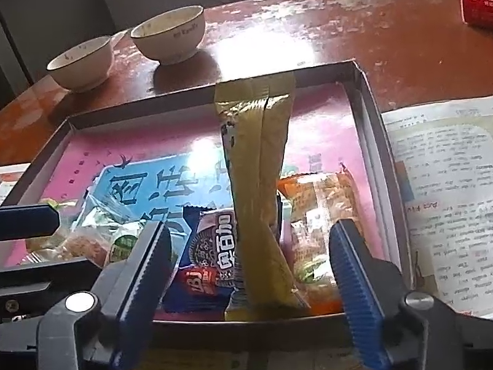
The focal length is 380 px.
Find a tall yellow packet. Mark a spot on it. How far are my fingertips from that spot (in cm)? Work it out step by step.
Where the fingertips would meet: pixel (256, 234), depth ≈ 12.9 cm
Tall yellow packet: pixel (251, 107), depth ≈ 17.1 cm
Forward = object depth - fingertip depth = 17.1 - 12.9 = 4.2 cm
Right of the fingertips ≈ -0.2 cm
Down from the fingertips ≈ -4.7 cm
Straight-line distance = sqrt(forward^2 + right^2 + down^2) = sqrt(4.2^2 + (-0.2)^2 + (-4.7)^2) = 6.3 cm
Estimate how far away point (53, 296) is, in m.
0.114
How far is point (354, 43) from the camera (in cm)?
44.3
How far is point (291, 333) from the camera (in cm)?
14.8
